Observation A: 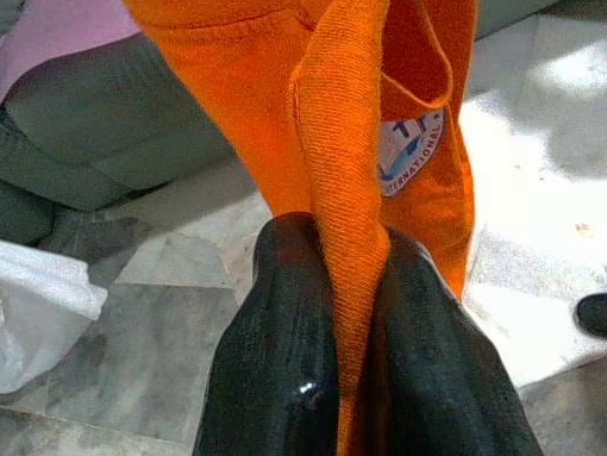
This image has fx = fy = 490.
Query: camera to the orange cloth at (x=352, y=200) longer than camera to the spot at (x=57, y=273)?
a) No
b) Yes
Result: a
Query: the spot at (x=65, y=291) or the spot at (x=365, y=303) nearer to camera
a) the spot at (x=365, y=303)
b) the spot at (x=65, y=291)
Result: a
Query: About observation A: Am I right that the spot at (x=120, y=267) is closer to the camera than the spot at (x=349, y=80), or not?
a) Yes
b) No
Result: b
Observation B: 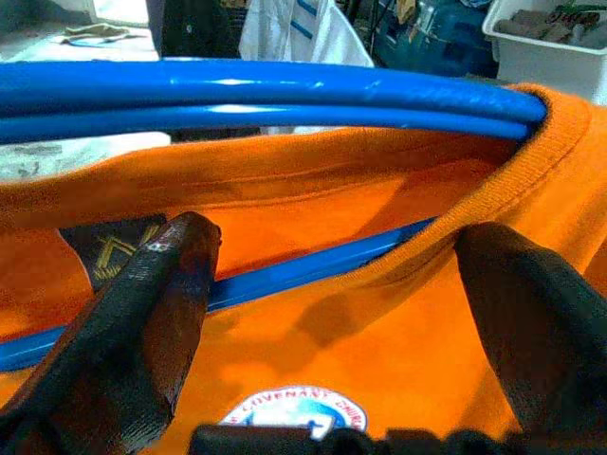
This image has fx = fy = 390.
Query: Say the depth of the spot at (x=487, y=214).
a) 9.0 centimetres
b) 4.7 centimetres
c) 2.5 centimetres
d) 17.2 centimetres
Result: a
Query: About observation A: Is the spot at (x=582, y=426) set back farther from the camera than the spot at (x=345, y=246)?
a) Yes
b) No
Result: a
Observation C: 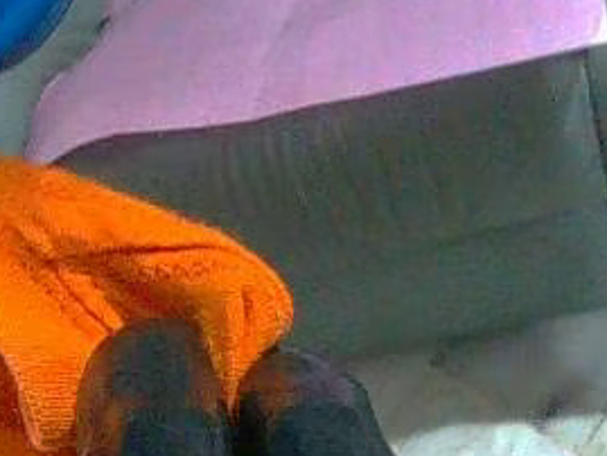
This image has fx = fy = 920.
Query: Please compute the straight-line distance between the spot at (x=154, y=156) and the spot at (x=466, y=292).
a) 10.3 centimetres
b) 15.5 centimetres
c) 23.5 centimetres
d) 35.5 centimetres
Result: d
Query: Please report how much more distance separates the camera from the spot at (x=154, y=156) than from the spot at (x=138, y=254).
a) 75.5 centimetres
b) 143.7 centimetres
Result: a
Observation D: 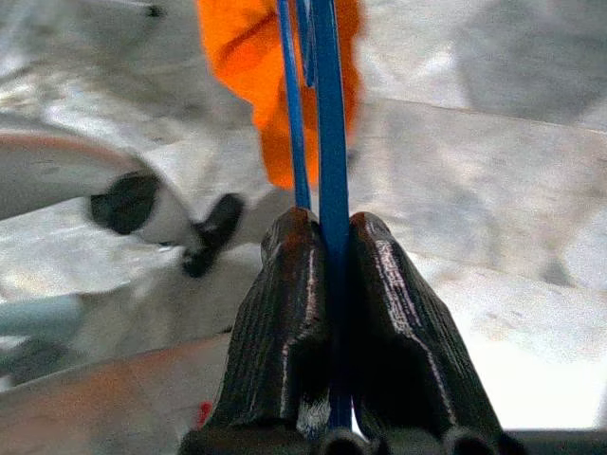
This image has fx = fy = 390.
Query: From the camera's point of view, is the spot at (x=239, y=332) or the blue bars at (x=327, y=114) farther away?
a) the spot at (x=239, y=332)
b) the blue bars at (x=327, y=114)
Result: b
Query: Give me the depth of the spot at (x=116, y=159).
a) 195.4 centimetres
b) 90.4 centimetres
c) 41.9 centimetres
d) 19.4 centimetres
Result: c
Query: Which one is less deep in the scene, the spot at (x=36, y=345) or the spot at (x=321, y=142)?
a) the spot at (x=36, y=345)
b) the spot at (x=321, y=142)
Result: b
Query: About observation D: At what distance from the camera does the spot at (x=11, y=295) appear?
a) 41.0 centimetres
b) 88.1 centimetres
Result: b
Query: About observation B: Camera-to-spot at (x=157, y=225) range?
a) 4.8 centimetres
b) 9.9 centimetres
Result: b
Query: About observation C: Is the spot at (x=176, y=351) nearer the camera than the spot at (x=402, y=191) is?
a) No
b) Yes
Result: b
